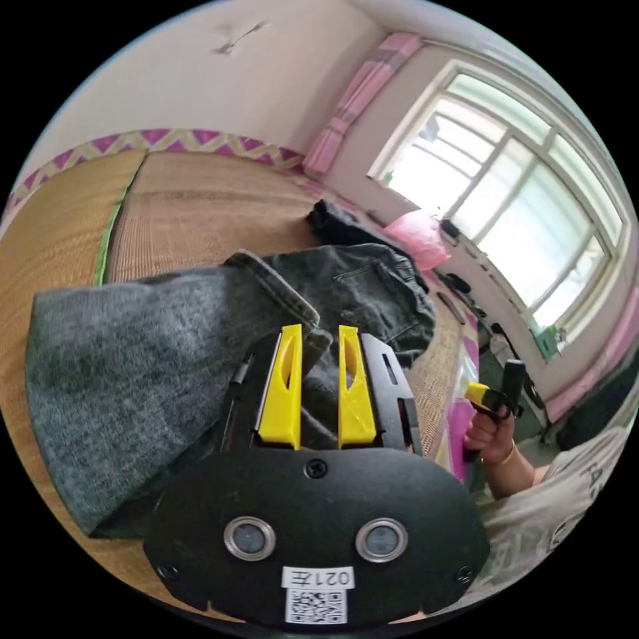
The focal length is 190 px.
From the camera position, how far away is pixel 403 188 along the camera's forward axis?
4.797 feet

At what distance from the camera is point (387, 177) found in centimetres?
148.4

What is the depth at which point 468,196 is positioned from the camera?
1.14 m

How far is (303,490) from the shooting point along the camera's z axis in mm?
40
